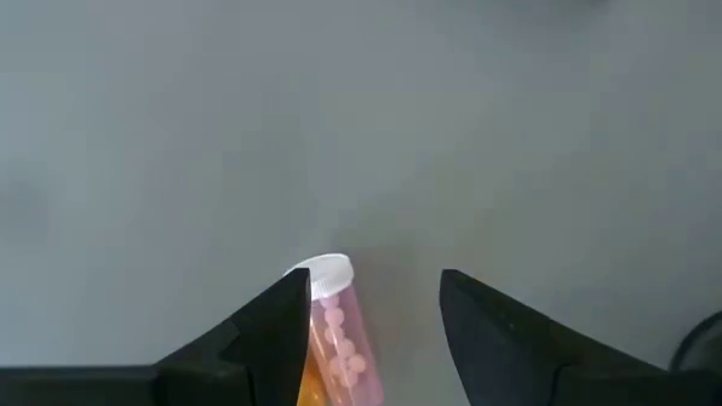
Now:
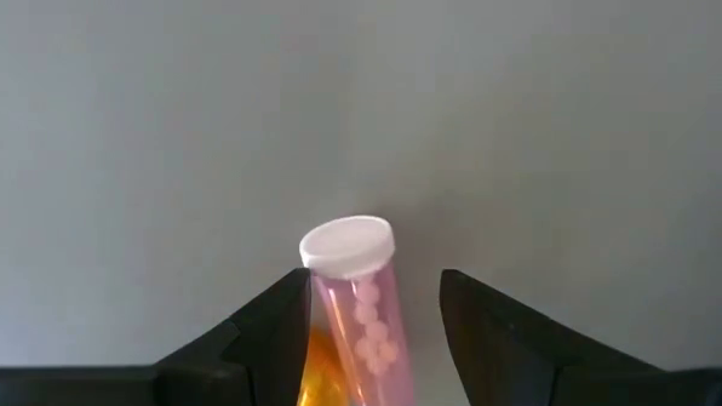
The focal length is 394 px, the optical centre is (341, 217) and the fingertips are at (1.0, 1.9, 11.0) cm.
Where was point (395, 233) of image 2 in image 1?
[354, 265]
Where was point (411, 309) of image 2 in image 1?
[373, 329]
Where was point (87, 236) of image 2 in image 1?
[117, 268]
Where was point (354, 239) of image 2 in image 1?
[321, 270]
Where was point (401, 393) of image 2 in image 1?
[373, 398]
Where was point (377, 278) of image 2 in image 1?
[341, 303]
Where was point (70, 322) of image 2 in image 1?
[93, 340]
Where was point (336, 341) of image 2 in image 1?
[315, 356]
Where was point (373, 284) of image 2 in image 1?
[338, 308]
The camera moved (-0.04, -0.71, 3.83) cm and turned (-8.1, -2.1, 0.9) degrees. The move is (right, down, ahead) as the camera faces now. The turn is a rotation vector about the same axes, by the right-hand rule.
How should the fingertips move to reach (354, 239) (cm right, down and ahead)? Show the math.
In image 1: (321, 270)
Lens distortion: small
With the camera's turn undone = (321, 270) rotated by (8.1, 2.1, -0.9) degrees = (336, 214)
Parallax in y = 214 - 239 = -25 px
Pixels from centre = 214 - 217 = -3 px
Depth = (focal length * move down - pixels from centre * move ahead) / parallax = (394 * (-0.71) - (-3) * 3.83) / (-25) = (-279.74 - (-11.49)) / (-25) = -268.25 / (-25) = 10.7 cm
Right of the camera = (x - centre x) * depth / focal length = (354 - 341) * 10.7 / 394 = 0.4 cm
Down from the camera = (y - centre y) * depth / focal length = (239 - 217) * 10.7 / 394 = 0.6 cm
From the fingertips = (right, down, depth) - fingertips = (0.4, 0.6, 10.7) - (1.0, 1.9, 11.0) = (-0.6, -1.3, -0.3) cm
Between the fingers? maybe
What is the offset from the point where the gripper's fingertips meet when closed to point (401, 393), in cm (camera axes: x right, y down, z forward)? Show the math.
In image 1: (373, 398)
Lens distortion: small
With the camera's turn undone = (373, 398) rotated by (8.1, 2.1, -0.9) degrees = (388, 334)
Parallax in y = 334 - 393 = -59 px
Pixels from centre = 334 - 217 = 117 px
Depth = (focal length * move down - pixels from centre * move ahead) / parallax = (394 * (-0.71) - 117 * 3.83) / (-59) = (-279.74 - 448.11) / (-59) = -727.85 / (-59) = 12.3 cm
Right of the camera = (x - centre x) * depth / focal length = (401 - 341) * 12.3 / 394 = 1.9 cm
Down from the camera = (y - centre y) * depth / focal length = (393 - 217) * 12.3 / 394 = 5.5 cm
From the fingertips = (right, down, depth) - fingertips = (1.9, 5.5, 12.3) - (1.0, 1.9, 11.0) = (0.9, 3.6, 1.3) cm
Between the fingers? no
